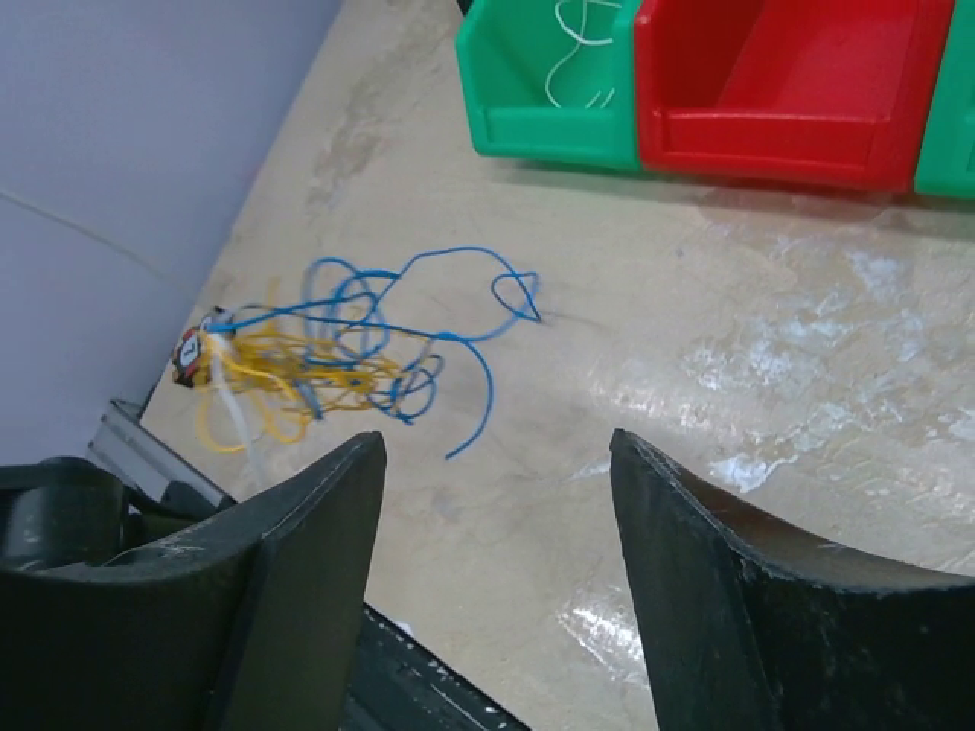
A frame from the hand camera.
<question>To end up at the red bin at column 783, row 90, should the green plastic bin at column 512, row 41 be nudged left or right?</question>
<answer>right</answer>
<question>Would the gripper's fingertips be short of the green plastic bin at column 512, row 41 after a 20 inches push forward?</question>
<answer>nope</answer>
